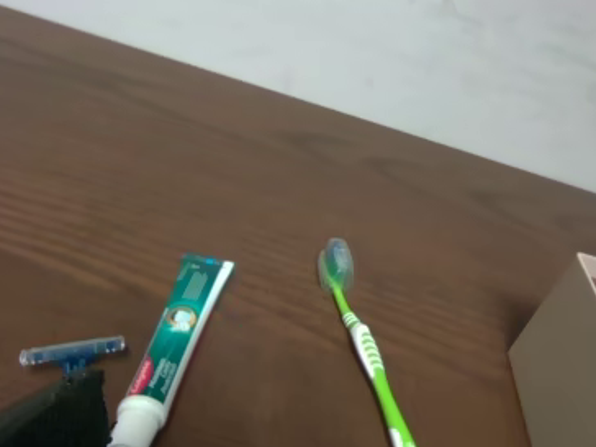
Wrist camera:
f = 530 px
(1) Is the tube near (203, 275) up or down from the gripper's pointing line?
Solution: down
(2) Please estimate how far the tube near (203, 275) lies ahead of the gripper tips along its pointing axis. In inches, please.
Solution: 7.9 inches
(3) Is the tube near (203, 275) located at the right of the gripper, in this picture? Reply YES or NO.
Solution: NO
